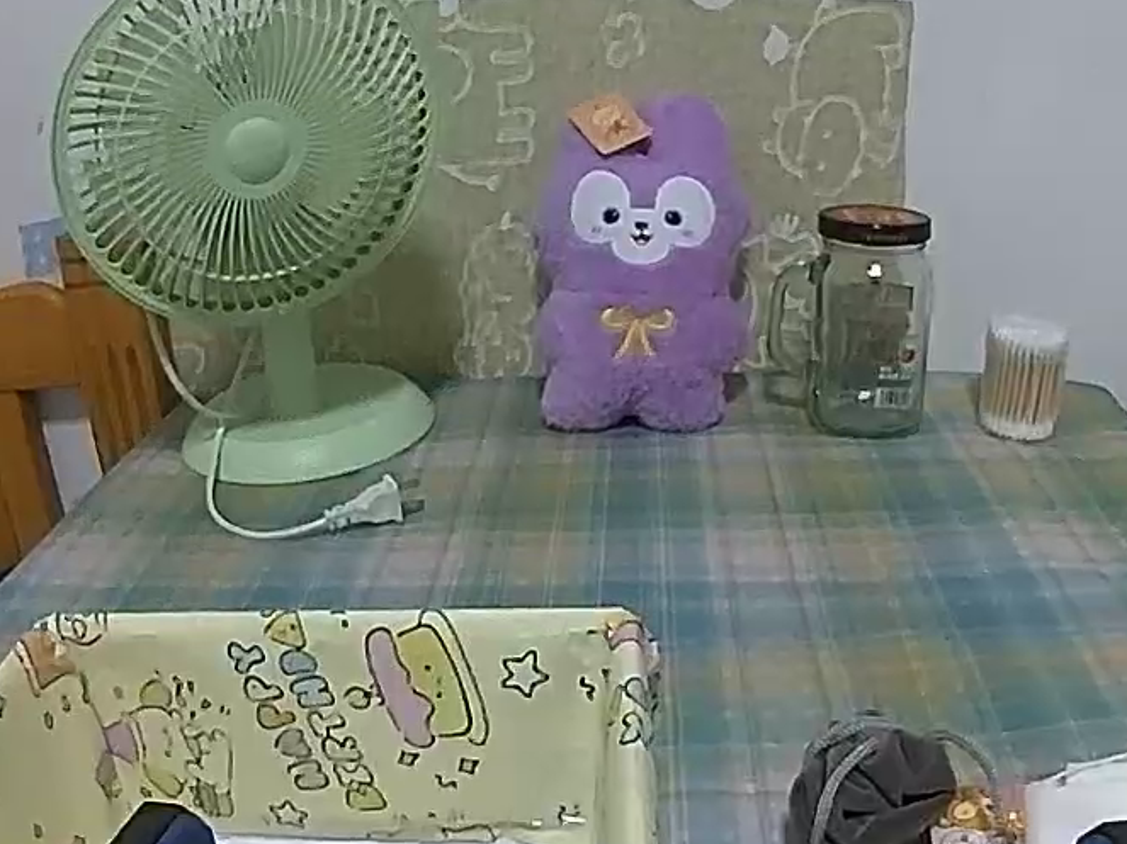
Input: Is the purple plush @ column 645, row 331 broader than 3 in? Return a boolean.
Output: true
Input: Which horizontal direction in the frame leads the green desk fan @ column 249, row 101 to the purple plush @ column 645, row 331?
Output: right
Input: which direction in depth does the grey drawstring pouch @ column 872, row 783 travel to get to the purple plush @ column 645, row 331: farther from the camera or closer to it?
Output: farther
Input: Which horizontal direction does the green desk fan @ column 249, row 101 take toward the grey drawstring pouch @ column 872, row 783 in this image, right or left?
Output: right
Input: Is the purple plush @ column 645, row 331 closer to the camera or farther from it than the yellow cartoon-print fabric box @ column 447, row 729?
Output: farther
Input: Which way across the photo must the yellow cartoon-print fabric box @ column 447, row 729 be dragged so that it reaches the purple plush @ column 645, row 331? Answer right or left.
Output: right
Input: If the yellow cartoon-print fabric box @ column 447, row 729 were slid to the green desk fan @ column 249, row 101, which way would it move in the image, down or up?
Output: up
